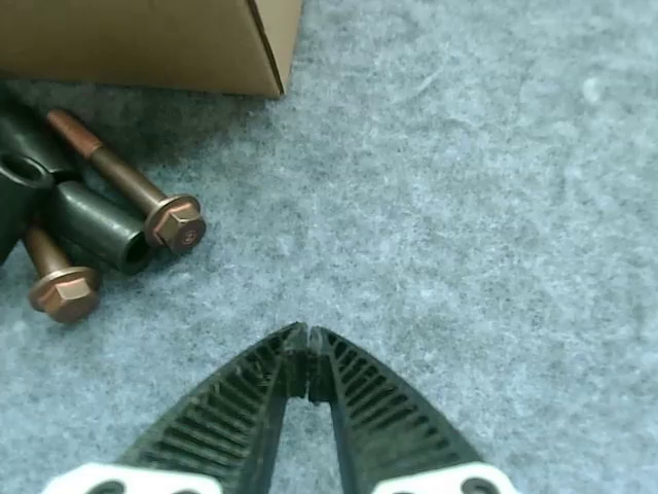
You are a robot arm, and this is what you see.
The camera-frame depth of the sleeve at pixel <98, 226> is 14.4 centimetres.
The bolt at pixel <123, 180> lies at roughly 15.2 centimetres from the camera.
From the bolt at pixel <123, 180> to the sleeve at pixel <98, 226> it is 1.8 centimetres.
